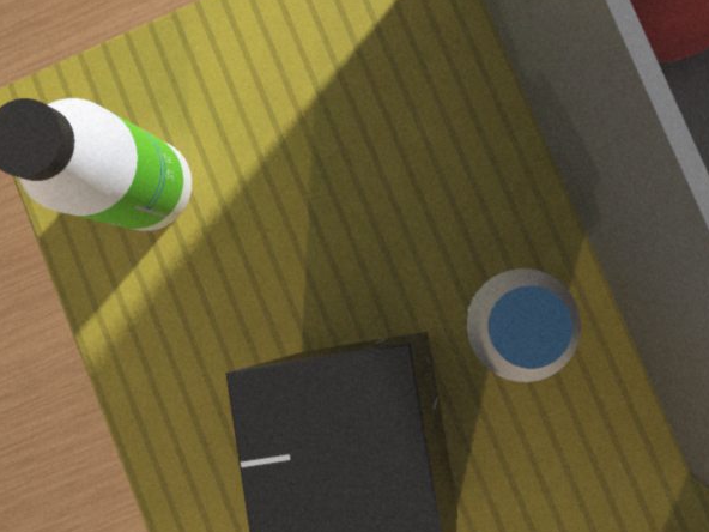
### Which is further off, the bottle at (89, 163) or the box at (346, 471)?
the bottle

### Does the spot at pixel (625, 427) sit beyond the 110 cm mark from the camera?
no

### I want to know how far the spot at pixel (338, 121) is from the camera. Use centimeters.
50.3 cm

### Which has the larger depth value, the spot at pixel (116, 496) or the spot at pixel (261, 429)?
the spot at pixel (116, 496)

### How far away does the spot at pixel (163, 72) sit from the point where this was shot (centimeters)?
51.5 cm

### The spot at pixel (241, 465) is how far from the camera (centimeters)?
34.0 cm

